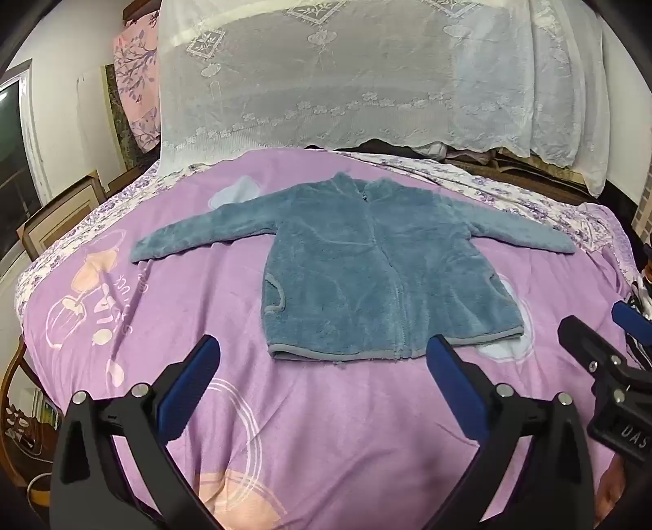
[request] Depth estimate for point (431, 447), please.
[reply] That's 0.166 metres.
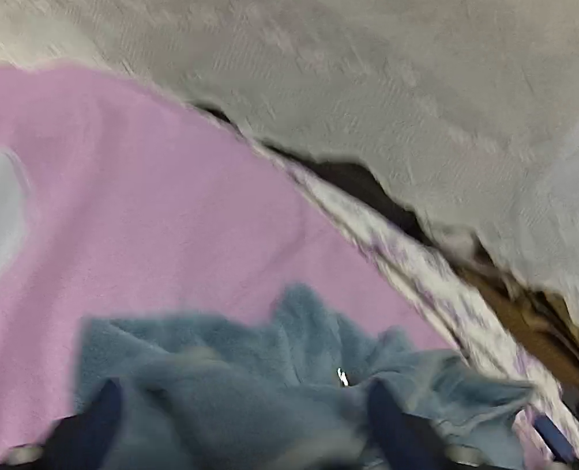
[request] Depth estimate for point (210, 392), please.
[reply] That's 0.135 metres.
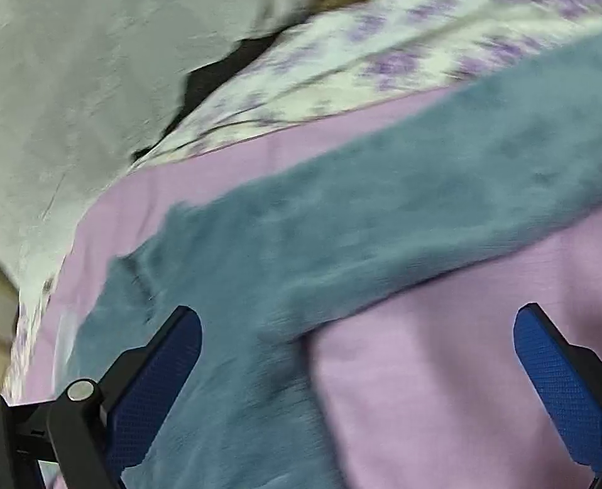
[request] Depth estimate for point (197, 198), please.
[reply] That's 0.415 metres.
